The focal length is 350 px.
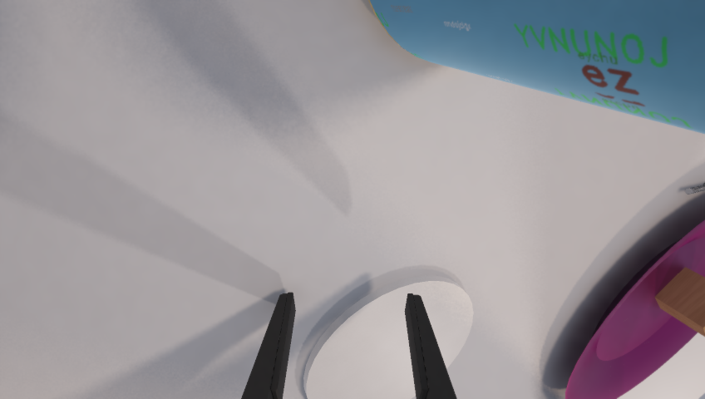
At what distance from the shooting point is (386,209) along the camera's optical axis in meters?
0.134

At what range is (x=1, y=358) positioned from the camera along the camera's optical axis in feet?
0.329

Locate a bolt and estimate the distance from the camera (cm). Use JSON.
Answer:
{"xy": [695, 189], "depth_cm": 22.4}

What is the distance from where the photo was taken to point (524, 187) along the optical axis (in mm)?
162

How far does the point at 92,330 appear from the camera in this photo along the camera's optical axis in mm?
108

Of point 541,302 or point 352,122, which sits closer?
point 352,122

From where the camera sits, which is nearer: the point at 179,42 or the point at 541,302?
the point at 179,42

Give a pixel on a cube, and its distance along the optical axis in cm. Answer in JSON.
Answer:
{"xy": [685, 299], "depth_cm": 28.2}

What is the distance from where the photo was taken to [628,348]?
1.096ft

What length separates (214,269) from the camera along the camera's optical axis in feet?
0.378

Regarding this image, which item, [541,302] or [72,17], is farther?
[541,302]

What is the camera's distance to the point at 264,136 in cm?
10.2

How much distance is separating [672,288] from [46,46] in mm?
406

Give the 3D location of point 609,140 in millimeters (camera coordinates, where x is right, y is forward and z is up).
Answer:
(125, 172, 29)

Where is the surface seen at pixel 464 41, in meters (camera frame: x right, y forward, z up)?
(0.022, 0.070, 0.031)

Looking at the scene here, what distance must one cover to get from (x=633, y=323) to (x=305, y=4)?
37.0 cm

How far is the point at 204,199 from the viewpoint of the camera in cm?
10.3

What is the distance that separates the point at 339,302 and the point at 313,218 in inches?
1.79

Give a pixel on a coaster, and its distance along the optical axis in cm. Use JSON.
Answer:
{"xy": [381, 342], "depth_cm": 16.6}

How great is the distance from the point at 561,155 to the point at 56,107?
0.182m

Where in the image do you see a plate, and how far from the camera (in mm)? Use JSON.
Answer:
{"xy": [638, 327], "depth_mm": 316}
